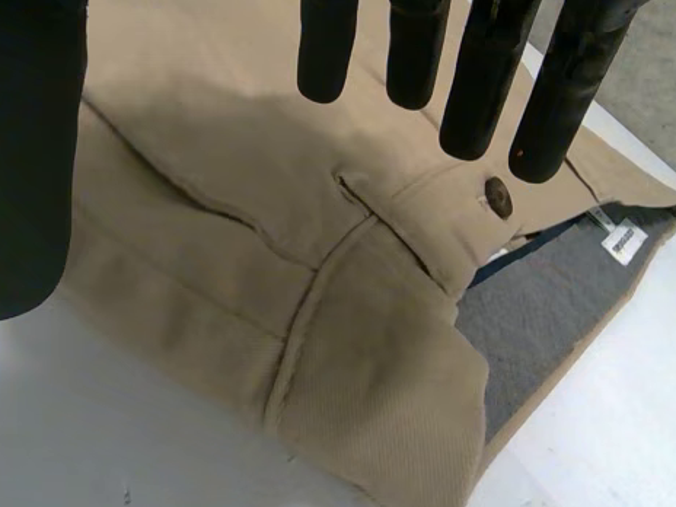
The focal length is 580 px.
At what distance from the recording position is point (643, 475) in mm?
195

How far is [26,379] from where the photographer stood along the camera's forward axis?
0.116 meters

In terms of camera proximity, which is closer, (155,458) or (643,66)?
(155,458)

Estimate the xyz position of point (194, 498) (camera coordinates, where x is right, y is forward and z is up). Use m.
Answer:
(-0.030, 0.116, -0.051)

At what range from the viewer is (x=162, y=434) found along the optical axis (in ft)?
0.397

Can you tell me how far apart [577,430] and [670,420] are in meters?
0.061

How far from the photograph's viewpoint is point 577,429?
194mm

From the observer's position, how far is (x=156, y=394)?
0.415 ft

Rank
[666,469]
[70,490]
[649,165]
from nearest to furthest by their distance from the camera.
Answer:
[70,490]
[666,469]
[649,165]

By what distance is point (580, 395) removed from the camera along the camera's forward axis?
0.681 ft

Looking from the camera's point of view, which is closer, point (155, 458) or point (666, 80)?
point (155, 458)

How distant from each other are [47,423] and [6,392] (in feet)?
0.034

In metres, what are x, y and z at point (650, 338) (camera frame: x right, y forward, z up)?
(0.144, 0.267, -0.039)

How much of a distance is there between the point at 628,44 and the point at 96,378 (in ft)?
2.128

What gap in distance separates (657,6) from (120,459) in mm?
662

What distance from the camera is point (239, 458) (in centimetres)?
12.6

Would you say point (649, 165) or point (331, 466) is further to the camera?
point (649, 165)

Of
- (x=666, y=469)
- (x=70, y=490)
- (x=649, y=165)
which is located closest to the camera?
(x=70, y=490)

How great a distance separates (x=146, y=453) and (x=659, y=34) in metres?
0.652

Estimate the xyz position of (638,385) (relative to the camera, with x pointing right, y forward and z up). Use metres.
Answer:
(0.121, 0.233, -0.053)

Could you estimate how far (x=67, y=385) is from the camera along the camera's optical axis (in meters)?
0.119

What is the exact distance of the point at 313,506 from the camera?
0.128m
